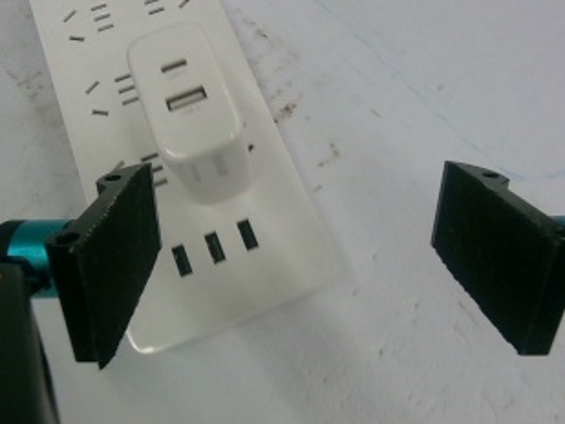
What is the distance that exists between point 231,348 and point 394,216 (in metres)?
0.10

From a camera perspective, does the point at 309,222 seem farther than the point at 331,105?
No

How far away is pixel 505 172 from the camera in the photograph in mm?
203

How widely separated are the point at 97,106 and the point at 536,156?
214 mm

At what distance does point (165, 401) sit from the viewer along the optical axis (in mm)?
169

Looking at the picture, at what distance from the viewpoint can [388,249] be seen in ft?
0.62

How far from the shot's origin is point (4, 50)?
0.21 m

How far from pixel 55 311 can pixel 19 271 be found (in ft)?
0.42

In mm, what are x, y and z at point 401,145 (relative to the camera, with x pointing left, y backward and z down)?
(-60, -205, -34)

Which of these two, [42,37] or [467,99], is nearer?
[42,37]

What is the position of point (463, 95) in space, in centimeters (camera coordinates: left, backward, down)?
(-9.6, -21.4, -6.2)

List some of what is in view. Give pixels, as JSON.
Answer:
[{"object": "charger", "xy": [192, 108]}]

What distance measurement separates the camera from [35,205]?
189mm

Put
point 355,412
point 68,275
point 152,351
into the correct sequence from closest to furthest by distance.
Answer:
point 68,275 < point 152,351 < point 355,412

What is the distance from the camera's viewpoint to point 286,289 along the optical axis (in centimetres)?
15.4

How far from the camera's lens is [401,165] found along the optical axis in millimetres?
202

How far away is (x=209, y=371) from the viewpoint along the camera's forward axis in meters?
0.17

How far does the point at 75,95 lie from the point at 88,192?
0.05 meters
